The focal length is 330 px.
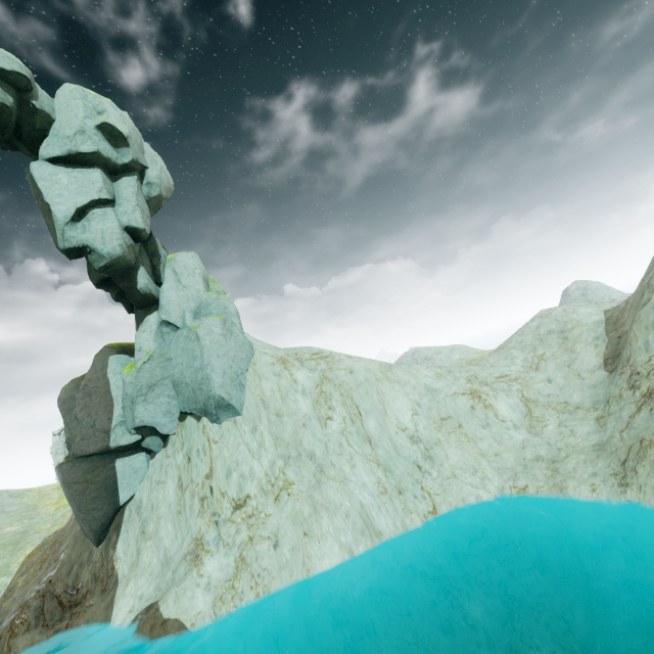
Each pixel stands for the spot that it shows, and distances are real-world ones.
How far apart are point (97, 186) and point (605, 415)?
27.6m

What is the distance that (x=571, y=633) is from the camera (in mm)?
11797

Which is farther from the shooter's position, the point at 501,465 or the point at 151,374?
the point at 151,374

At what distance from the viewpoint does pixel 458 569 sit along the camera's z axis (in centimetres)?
1450

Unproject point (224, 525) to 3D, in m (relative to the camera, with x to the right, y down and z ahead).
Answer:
(-5.23, 10.12, 16.66)

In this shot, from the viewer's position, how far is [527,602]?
42.5 feet

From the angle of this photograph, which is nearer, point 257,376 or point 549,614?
point 549,614

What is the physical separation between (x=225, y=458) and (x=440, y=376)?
14311 millimetres

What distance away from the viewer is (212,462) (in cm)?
1833

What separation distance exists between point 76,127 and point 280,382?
1739cm

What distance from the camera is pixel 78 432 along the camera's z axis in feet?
64.8

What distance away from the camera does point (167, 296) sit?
20578 mm

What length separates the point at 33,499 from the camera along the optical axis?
125ft

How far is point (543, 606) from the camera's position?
12.7 meters

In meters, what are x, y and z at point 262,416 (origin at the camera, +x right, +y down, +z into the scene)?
(-3.86, 5.31, 19.44)

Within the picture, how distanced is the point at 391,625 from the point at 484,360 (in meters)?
16.6

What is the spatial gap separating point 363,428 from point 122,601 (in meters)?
14.9

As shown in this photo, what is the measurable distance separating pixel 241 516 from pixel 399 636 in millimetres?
8585

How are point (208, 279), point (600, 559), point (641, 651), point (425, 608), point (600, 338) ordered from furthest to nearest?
point (208, 279) → point (600, 338) → point (425, 608) → point (600, 559) → point (641, 651)

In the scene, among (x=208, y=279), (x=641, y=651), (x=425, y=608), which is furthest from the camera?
(x=208, y=279)

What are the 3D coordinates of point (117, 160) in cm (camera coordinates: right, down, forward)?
(-1157, -915, 1802)

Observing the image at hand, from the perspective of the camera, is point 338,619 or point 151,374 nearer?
point 338,619

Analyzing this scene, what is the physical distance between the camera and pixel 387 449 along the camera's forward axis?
18391mm
